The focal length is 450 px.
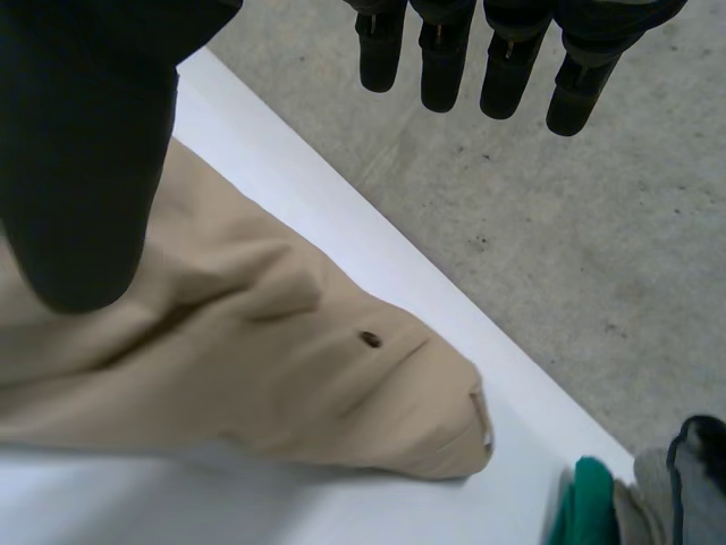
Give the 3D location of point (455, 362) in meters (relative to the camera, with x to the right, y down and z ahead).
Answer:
(0.071, 0.069, 0.330)

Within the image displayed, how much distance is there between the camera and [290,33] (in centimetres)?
74.5

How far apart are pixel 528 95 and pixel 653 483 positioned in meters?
0.466

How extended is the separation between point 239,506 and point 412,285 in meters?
0.401

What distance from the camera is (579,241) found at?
1.936 feet

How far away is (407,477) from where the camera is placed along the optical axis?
318 millimetres

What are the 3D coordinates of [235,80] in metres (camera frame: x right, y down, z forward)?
(-0.218, -0.333, 0.784)

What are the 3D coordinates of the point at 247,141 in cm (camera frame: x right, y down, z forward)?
(-16.1, -18.5, 64.8)

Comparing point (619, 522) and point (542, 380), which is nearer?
point (619, 522)

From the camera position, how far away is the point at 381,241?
2.118 feet

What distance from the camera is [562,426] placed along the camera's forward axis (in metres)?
0.544

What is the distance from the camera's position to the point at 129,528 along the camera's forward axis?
0.199 m

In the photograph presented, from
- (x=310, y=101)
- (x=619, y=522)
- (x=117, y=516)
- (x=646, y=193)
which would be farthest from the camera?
(x=310, y=101)

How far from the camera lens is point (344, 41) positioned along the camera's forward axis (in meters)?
0.702

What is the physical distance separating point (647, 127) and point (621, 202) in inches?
3.62

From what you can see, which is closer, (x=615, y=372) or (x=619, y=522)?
(x=619, y=522)

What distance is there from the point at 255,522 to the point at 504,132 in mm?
556

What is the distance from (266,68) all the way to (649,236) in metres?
0.650

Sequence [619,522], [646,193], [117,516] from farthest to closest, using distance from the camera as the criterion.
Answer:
[646,193], [619,522], [117,516]

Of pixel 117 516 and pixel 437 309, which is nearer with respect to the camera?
pixel 117 516

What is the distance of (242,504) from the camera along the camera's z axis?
9.29 inches

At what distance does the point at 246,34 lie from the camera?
786mm

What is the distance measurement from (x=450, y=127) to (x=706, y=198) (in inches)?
12.80
